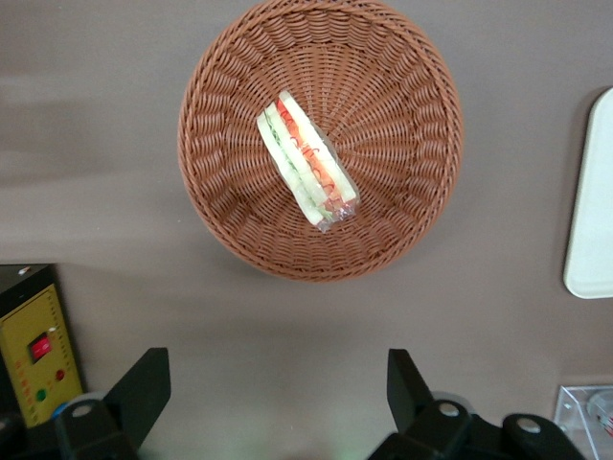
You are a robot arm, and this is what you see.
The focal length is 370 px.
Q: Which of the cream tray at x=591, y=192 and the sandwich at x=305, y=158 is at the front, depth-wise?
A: sandwich
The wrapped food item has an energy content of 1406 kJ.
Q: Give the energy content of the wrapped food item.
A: 1406 kJ
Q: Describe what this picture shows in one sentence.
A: A wrapped sandwich lies in a round brown wicker basket on a grey surface, with a yellow control panel at the left, a white object at the right and black gripper parts along the bottom.
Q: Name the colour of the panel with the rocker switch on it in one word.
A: Yellow
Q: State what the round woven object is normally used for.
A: Holding or carrying items
